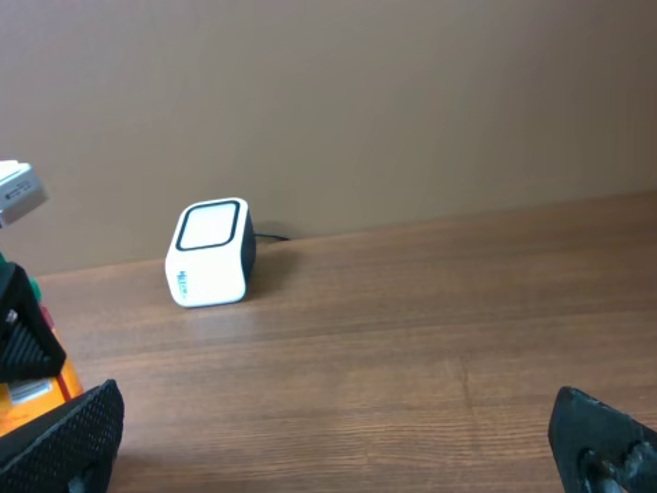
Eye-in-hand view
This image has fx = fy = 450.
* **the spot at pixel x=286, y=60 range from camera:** 539 mm
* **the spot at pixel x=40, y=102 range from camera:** 575 mm
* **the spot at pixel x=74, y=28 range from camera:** 531 mm
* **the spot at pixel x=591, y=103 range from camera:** 547 mm
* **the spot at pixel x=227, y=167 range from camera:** 607 mm
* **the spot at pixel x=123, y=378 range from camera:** 424 mm
